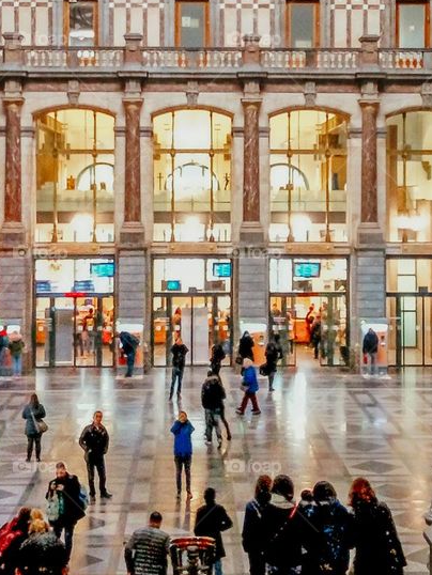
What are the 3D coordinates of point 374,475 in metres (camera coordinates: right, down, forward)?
(2.78, 3.25, 17.78)

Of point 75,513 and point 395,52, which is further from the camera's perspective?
point 395,52

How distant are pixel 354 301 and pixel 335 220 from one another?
270 centimetres

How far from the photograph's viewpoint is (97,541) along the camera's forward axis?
14.3 m

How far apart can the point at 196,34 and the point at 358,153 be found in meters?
6.45

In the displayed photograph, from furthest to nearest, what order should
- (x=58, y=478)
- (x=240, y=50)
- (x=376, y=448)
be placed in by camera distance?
(x=240, y=50)
(x=376, y=448)
(x=58, y=478)

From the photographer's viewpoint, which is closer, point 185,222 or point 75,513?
point 75,513

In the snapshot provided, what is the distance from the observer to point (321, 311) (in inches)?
1211

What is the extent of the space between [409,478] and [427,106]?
15448 millimetres

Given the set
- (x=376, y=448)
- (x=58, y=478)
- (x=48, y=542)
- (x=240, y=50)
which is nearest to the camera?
(x=48, y=542)

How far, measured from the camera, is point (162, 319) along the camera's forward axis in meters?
30.6

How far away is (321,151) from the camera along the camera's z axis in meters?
30.8

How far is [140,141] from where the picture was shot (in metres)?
29.8

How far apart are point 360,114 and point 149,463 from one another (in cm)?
1509

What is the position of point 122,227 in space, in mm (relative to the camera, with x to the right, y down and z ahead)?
(-2780, -1821, 29673)

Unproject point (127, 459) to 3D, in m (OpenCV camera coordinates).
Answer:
(-1.64, 3.16, 19.03)

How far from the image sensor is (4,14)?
30.7 meters

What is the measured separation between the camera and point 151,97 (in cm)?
2981

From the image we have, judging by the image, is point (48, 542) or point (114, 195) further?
point (114, 195)

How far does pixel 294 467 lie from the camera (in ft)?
60.4

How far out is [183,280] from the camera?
30442 millimetres

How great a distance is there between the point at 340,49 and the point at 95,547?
19.5 m

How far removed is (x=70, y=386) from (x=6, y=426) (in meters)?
4.88
